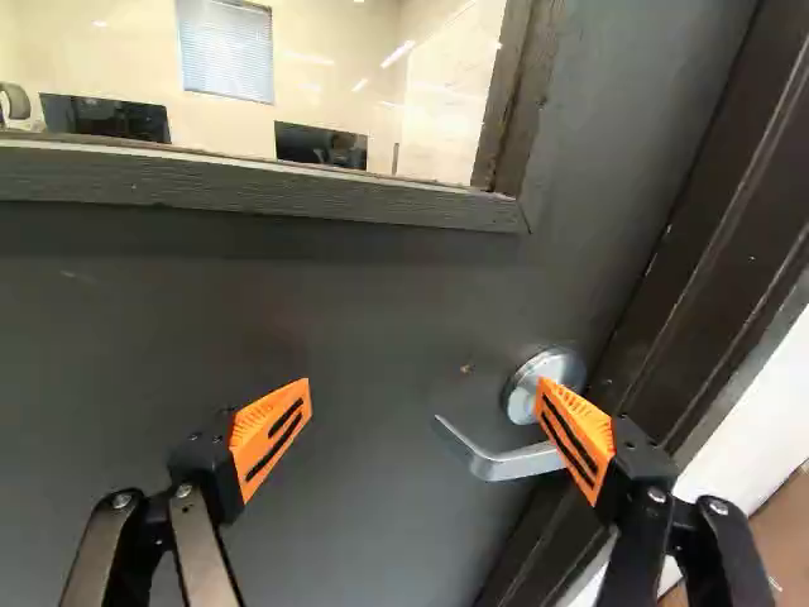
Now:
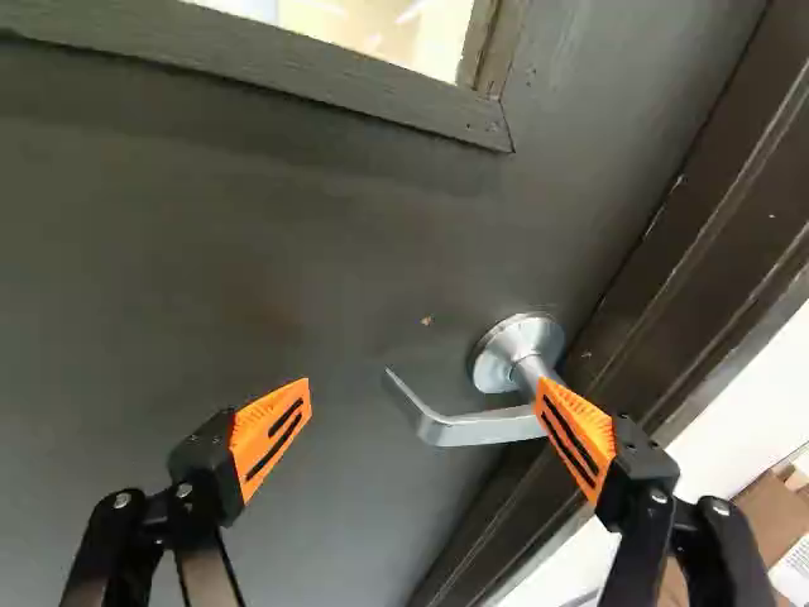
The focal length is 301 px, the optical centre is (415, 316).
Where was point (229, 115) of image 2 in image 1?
[317, 239]
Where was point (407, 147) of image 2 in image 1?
[446, 240]
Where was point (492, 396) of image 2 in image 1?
[525, 427]
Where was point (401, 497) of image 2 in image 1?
[446, 530]
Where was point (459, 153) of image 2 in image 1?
[486, 238]
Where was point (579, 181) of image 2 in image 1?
[584, 243]
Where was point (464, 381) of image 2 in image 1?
[500, 415]
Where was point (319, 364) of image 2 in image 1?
[377, 415]
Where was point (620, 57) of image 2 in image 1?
[607, 150]
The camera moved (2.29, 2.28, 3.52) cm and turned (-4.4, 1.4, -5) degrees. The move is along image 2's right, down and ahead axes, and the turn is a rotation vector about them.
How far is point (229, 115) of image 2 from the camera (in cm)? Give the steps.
Match in image 1: (317, 239)
Lens distortion: small
Without the rotation = (317, 239) rotated by (4.4, -1.4, 5) degrees = (315, 204)
Parallax in y = 204 - 115 = 89 px
Pixels from centre = 204 - 316 = -112 px
Depth = (focal length * move down - pixels from centre * move ahead) / parallax = (301 * 2.28 - (-112) * 3.52) / 89 = (686.28 - (-394.24)) / 89 = 1080.52 / 89 = 12.1 cm
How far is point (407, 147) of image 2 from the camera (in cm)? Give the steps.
Match in image 1: (446, 240)
Lens distortion: small
Without the rotation = (446, 240) rotated by (4.4, -1.4, 5) degrees = (447, 218)
Parallax in y = 218 - 147 = 71 px
Pixels from centre = 218 - 316 = -98 px
Depth = (focal length * move down - pixels from centre * move ahead) / parallax = (301 * 2.28 - (-98) * 3.52) / 71 = (686.28 - (-344.96)) / 71 = 1031.24 / 71 = 14.5 cm
